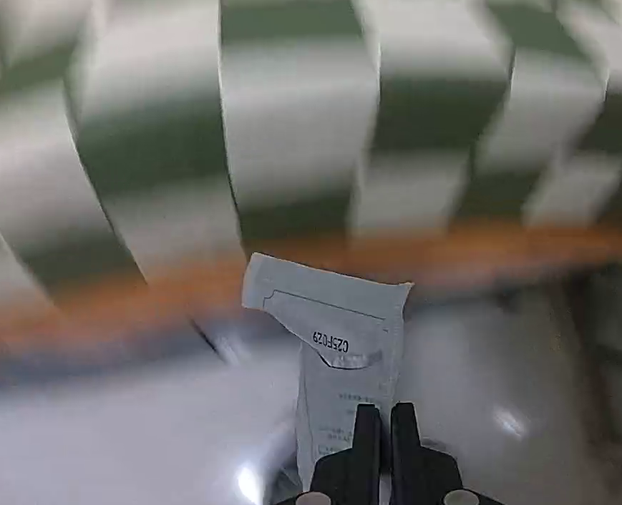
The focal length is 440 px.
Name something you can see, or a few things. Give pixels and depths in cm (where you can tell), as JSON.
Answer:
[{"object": "green-and-white checked tablecloth", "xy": [305, 101], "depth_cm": 23.3}, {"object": "flat grey printed sachet", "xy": [338, 331]}]

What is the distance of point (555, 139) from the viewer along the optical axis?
0.289 m

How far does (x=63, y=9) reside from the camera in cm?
25.6

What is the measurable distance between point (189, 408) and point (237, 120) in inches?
32.20

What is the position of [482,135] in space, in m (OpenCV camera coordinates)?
(0.115, -0.083, 0.279)

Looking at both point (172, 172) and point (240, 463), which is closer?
point (172, 172)

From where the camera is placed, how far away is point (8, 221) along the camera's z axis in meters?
0.244

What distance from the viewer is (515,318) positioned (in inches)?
39.37

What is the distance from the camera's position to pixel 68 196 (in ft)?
0.803

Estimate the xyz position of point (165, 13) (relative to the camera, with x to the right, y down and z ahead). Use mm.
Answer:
(-100, -157, 249)

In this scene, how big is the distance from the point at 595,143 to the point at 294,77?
0.248 m

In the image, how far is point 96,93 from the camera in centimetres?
22.0

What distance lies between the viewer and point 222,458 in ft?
2.845

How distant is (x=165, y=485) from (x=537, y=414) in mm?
891

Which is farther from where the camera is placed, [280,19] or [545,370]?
[545,370]

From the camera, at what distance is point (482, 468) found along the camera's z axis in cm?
86.7

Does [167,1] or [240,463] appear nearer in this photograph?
[167,1]

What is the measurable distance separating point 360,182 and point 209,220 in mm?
108
